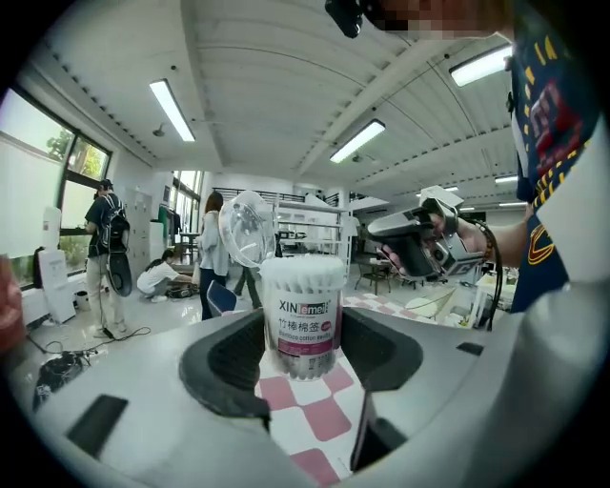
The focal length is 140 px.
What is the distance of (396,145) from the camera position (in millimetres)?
2165

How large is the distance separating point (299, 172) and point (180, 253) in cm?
392.4

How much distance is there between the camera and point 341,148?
2057 millimetres

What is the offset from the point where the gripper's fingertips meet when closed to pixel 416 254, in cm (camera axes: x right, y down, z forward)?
(17.4, -3.2, 8.5)

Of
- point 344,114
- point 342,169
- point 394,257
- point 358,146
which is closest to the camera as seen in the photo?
point 394,257

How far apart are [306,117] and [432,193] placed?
245.2 centimetres

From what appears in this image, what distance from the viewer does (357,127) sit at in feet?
6.219

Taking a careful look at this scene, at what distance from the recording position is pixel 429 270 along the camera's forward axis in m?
0.183

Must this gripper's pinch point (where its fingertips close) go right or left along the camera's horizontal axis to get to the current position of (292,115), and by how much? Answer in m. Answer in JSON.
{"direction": "left", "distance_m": 0.180}

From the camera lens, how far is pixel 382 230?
8.20 inches

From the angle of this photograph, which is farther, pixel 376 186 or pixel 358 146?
pixel 376 186

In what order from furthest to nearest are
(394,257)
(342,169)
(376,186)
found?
(376,186), (342,169), (394,257)

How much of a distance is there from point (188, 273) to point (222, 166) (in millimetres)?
2573

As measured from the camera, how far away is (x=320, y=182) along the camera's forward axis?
4.084 m

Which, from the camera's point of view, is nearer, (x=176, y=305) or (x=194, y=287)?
(x=176, y=305)

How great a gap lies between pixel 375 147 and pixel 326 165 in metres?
1.314

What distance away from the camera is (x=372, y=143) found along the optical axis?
2.268m

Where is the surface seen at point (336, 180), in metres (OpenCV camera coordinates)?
(1.037, -1.905, 4.204)

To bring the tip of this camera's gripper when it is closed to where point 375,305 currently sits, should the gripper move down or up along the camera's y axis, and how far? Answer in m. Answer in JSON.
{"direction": "down", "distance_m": 0.271}

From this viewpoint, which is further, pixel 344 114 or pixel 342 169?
pixel 342 169

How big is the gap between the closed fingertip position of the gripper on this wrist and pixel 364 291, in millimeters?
3497

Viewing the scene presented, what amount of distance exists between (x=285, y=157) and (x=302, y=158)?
1.327 feet

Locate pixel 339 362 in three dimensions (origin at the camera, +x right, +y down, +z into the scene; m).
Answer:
(0.098, 0.326, 0.315)

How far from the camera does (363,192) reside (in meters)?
4.562

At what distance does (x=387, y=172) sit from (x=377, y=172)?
282 mm

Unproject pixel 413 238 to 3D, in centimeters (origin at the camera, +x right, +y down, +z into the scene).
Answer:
(17.4, -0.5, 19.6)

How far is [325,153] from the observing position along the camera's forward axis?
2.850 meters
